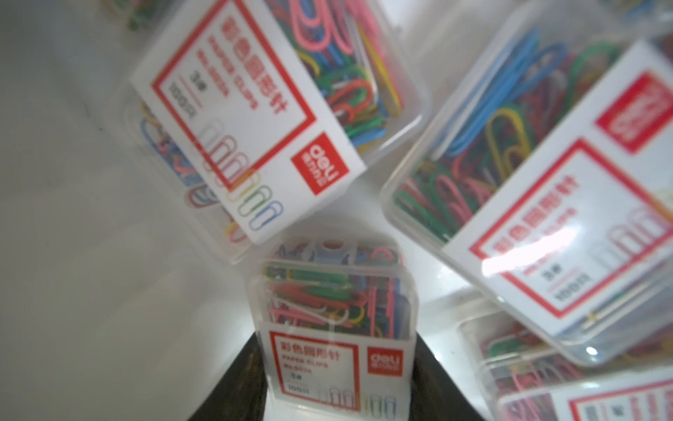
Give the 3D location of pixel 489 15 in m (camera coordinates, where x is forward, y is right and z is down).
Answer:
(0.060, 0.040, -0.046)

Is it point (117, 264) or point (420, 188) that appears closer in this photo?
point (420, 188)

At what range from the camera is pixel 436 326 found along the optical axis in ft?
0.311

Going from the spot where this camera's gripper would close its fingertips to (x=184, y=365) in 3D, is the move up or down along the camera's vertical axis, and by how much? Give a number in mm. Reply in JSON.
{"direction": "down", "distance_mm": 31}

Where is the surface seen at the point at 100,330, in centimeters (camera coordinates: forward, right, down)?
(13.0, -13.0, 6.3)

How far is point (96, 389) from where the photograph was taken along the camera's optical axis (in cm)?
15.0

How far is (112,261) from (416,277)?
138mm

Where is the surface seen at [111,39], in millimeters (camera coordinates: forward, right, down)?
(79, -74, -54)

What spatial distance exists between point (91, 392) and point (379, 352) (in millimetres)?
203

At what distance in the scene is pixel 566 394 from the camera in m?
0.065

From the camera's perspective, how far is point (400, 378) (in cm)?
7.1

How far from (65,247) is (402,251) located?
0.157 m

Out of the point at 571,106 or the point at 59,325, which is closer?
the point at 571,106

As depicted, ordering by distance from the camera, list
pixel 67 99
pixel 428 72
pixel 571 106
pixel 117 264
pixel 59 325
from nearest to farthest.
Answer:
pixel 571 106
pixel 428 72
pixel 67 99
pixel 117 264
pixel 59 325

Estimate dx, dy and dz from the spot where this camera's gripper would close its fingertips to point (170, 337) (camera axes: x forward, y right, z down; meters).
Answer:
(0.030, -0.087, 0.013)

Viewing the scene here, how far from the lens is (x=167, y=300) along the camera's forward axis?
11.6cm

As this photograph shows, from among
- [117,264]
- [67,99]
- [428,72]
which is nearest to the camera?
[428,72]

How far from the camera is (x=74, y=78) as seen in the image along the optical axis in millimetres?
85

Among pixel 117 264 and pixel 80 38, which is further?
pixel 117 264

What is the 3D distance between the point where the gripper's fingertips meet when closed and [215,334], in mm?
65

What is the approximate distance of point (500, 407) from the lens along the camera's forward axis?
0.237 feet

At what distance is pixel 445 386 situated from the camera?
0.217 feet

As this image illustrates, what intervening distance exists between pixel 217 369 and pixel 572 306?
0.501 ft

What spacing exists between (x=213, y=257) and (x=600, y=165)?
121 mm

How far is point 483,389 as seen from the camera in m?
0.077

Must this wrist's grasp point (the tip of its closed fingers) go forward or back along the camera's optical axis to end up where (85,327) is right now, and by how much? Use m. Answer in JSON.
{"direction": "forward", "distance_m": 0.036}

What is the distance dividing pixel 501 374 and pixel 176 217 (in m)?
0.130
